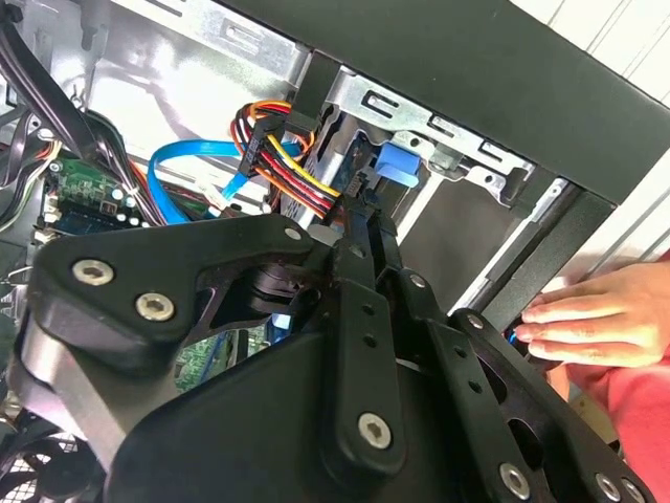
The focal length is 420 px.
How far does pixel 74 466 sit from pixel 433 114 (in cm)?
37.9

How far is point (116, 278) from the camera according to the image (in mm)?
71

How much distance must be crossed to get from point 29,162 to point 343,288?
0.280 m

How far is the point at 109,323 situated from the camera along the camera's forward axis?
0.063 m

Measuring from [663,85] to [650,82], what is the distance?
0.012m

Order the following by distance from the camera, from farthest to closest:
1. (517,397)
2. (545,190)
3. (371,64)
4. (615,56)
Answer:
(615,56) → (545,190) → (371,64) → (517,397)

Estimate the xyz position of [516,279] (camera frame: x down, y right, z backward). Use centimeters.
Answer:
(1.3, 7.8, -17.6)

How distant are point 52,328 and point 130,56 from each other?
0.261m

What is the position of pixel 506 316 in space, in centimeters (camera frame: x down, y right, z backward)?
(3.0, 7.8, -18.7)

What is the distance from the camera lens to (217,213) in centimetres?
27.0

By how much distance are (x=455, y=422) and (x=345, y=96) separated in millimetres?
100

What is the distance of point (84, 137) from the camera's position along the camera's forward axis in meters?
0.183

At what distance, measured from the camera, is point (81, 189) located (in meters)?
0.297

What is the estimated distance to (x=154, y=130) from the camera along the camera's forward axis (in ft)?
0.976

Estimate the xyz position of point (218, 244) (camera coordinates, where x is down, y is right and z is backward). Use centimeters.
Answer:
(-0.1, -2.5, -9.1)

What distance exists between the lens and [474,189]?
237 mm

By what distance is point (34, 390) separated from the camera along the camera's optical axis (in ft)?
0.239

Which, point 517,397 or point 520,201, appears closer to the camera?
point 517,397

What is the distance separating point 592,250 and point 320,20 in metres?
0.393

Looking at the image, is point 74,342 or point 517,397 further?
point 517,397

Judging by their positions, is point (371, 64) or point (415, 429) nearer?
point (415, 429)

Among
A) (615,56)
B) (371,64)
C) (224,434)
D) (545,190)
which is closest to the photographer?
(224,434)

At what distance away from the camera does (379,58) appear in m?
0.124
